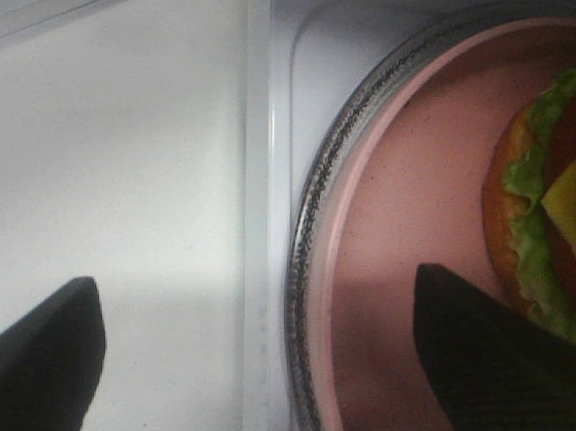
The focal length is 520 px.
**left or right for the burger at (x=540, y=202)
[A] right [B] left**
A

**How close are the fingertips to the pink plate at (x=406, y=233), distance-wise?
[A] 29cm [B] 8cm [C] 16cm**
B

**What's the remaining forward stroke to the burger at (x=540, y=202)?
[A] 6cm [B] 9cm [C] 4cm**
C

